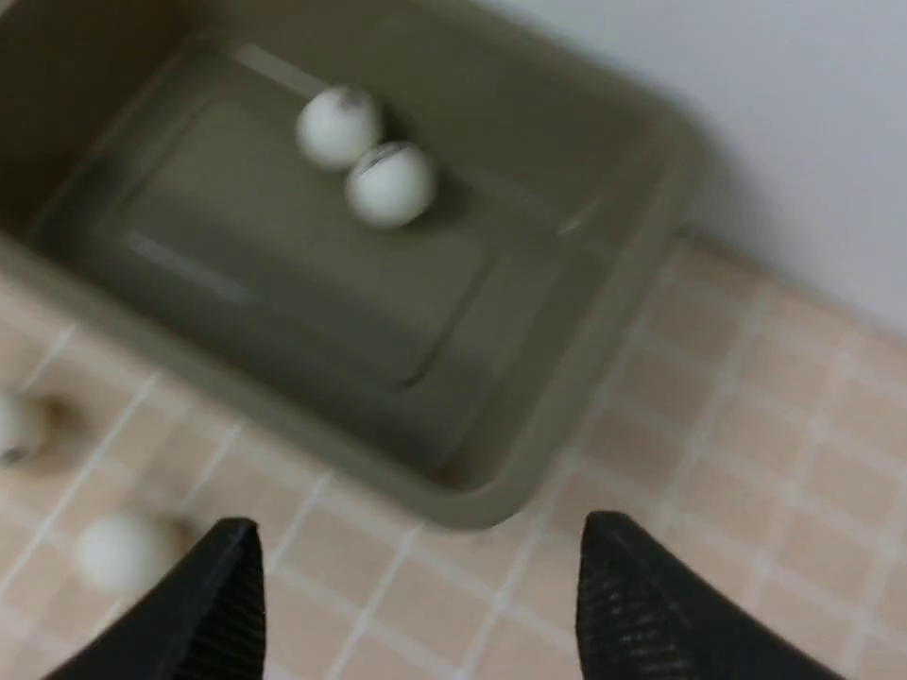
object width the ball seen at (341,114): 2 in.
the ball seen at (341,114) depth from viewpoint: 17 in.
